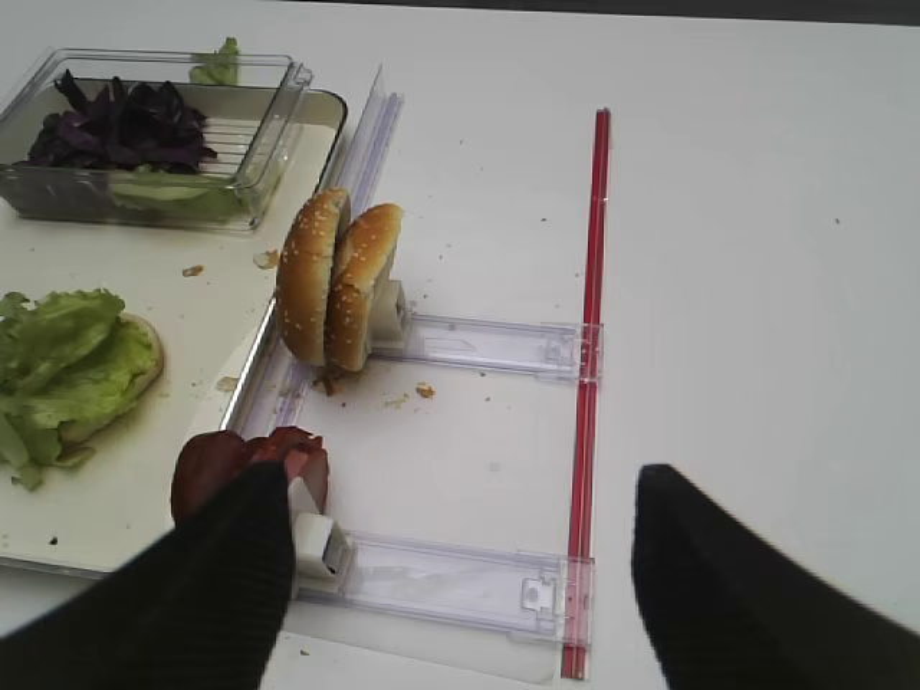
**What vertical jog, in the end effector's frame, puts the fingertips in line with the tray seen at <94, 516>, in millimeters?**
down 147 mm

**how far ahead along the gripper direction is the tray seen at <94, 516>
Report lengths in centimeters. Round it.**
20 cm

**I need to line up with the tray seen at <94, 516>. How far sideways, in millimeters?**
left 185 mm

